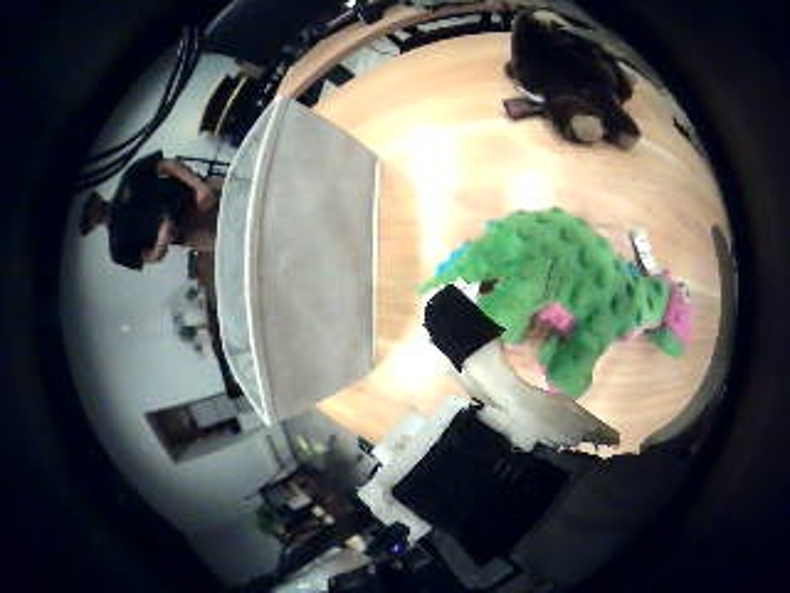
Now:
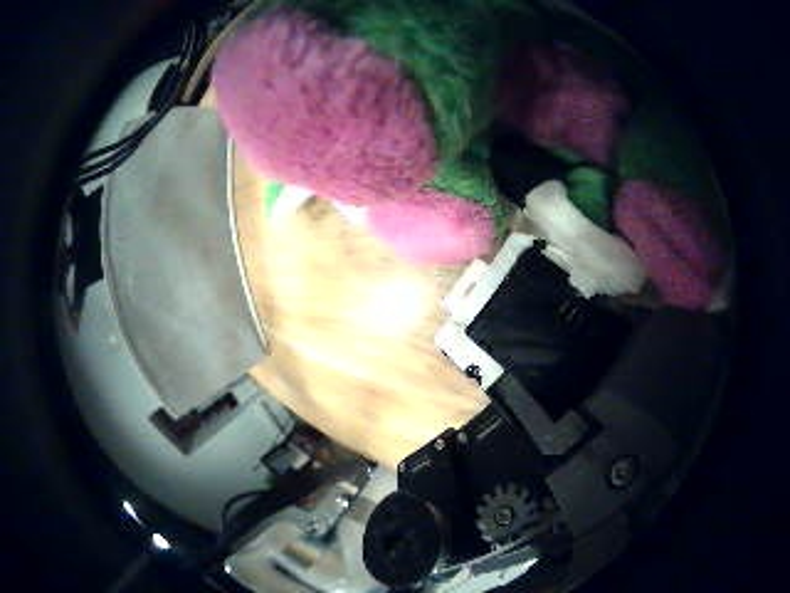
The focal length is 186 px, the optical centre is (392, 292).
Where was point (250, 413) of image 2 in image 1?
[252, 443]
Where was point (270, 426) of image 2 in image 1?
[270, 460]
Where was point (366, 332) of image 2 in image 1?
hidden
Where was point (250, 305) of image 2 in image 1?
[374, 323]
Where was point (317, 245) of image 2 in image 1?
hidden
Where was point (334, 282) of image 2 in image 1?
hidden
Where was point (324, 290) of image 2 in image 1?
hidden
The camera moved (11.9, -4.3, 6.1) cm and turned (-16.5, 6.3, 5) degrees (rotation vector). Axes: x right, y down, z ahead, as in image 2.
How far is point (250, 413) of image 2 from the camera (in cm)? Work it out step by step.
Same point in image 1: (252, 443)
Lens distortion: too large to triangulate
Depth by eye ~ 230.6 cm
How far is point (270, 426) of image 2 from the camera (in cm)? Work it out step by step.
Same point in image 1: (270, 460)
Lens distortion: too large to triangulate
Depth by eye ~ 259.1 cm
